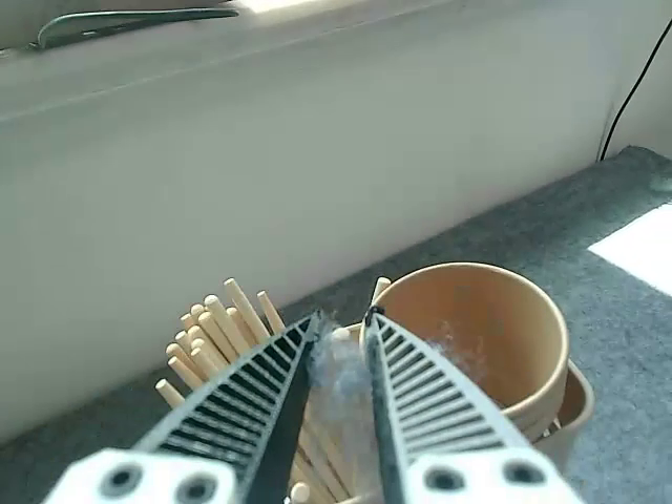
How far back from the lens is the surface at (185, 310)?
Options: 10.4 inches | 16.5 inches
16.5 inches

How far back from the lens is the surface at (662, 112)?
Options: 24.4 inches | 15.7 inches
24.4 inches

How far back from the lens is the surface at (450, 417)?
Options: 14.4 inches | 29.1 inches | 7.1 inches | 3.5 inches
3.5 inches

